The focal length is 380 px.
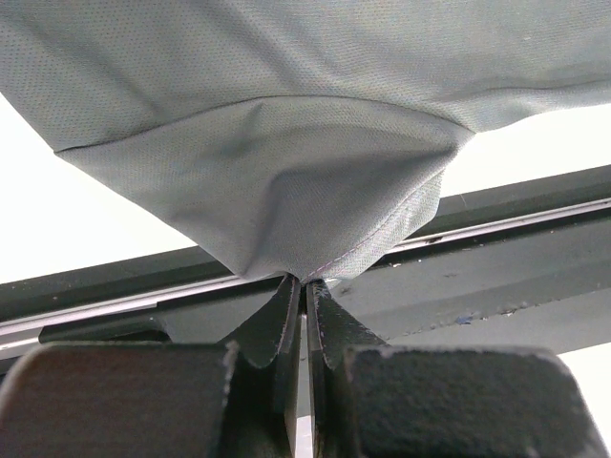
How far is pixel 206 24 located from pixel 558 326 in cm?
30.6

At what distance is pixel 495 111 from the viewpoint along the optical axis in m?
0.174

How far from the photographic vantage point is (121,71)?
140 millimetres

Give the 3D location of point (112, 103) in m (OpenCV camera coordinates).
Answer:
(-0.073, -0.051, 0.145)

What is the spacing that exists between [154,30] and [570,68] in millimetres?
179

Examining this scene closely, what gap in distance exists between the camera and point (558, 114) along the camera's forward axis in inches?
7.22

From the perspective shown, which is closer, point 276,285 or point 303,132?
point 303,132

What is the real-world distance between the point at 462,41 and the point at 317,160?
7.8 cm

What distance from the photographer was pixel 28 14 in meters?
0.124

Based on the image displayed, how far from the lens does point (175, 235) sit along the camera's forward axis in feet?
0.619

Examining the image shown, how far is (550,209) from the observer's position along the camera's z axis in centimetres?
22.6

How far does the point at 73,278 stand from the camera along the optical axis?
0.195m

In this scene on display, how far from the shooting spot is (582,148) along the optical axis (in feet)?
0.654

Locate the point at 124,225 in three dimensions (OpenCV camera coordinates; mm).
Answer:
(-85, -5, 180)

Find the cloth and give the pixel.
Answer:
(287, 172)

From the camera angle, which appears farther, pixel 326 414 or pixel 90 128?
pixel 90 128

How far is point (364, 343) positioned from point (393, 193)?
10.7 cm

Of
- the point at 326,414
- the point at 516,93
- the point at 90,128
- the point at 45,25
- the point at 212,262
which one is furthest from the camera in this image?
the point at 212,262
